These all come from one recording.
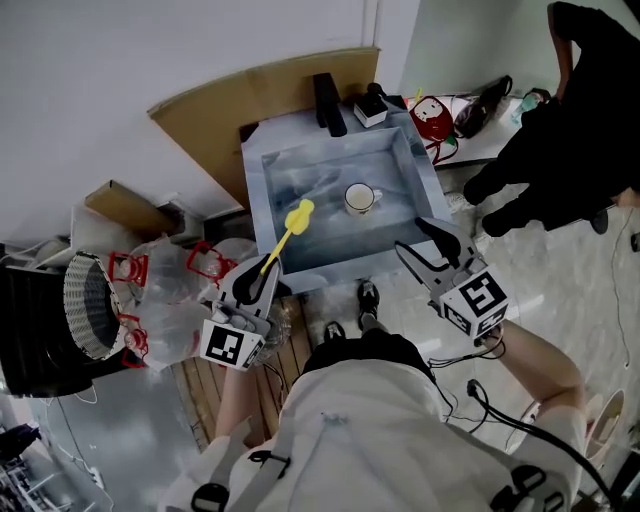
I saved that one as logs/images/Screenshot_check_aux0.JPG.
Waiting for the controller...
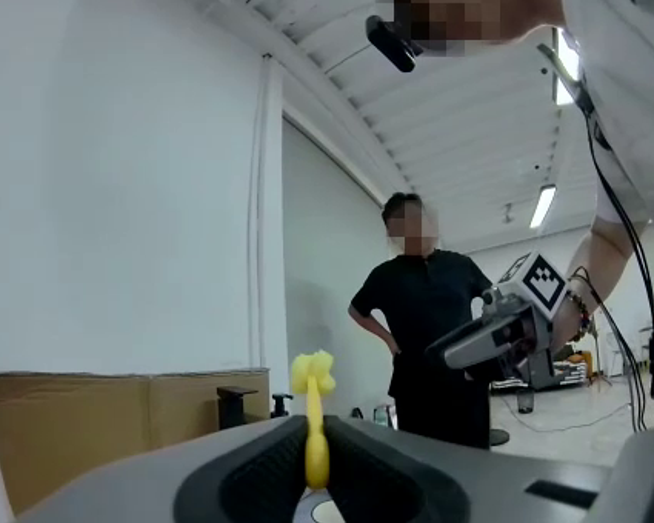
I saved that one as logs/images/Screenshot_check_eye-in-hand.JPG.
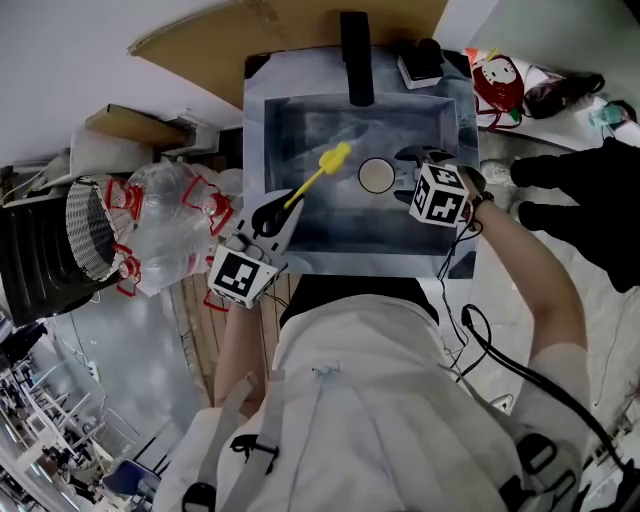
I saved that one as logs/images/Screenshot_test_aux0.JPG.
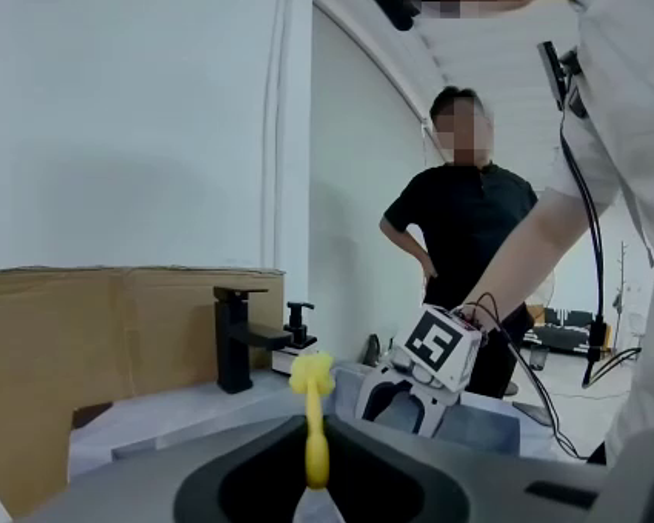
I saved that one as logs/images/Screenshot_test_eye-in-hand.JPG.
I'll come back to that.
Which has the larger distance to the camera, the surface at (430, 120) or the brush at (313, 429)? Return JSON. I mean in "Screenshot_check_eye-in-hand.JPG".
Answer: {"estimate": "surface at (430, 120)"}
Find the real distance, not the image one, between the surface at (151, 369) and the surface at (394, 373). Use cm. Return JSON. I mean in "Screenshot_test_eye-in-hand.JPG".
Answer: {"estimate_cm": 37.0}
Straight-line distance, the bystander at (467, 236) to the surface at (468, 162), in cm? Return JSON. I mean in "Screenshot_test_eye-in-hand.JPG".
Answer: {"estimate_cm": 29.2}
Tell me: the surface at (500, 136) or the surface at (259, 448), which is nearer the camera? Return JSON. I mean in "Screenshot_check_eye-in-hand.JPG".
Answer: {"estimate": "surface at (259, 448)"}
